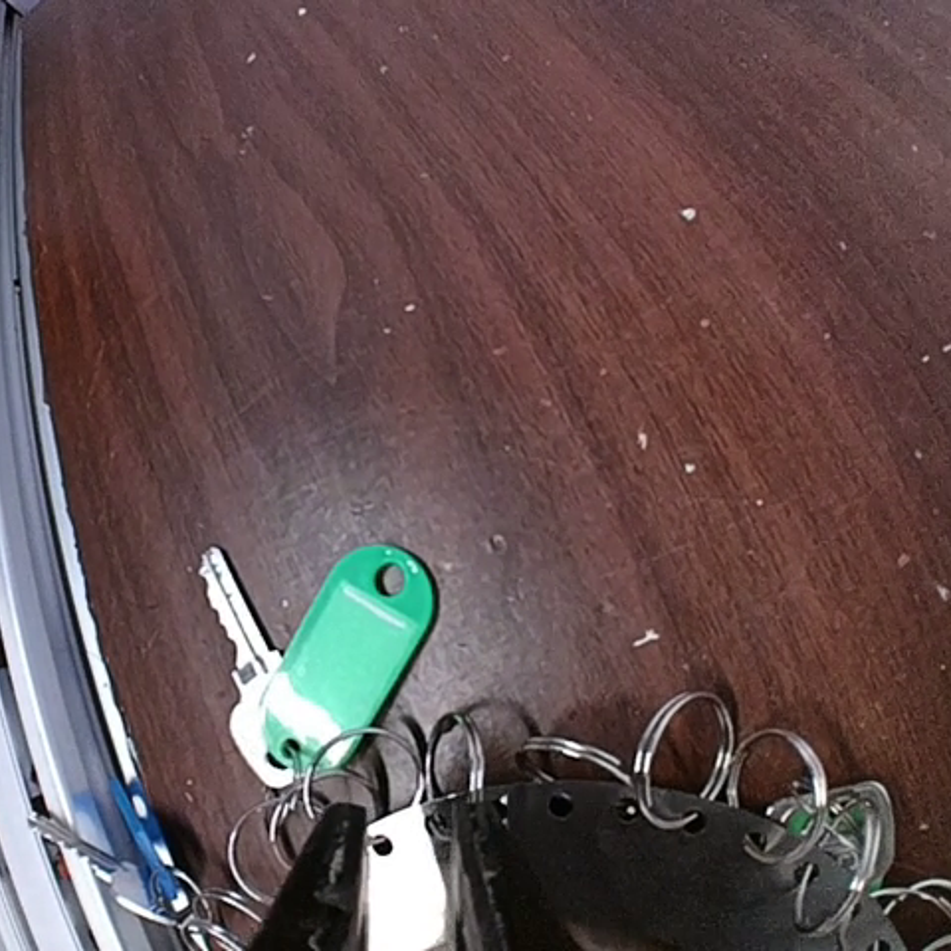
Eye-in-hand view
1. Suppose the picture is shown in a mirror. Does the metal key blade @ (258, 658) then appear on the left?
no
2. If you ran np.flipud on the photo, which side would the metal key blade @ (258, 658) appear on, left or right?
left
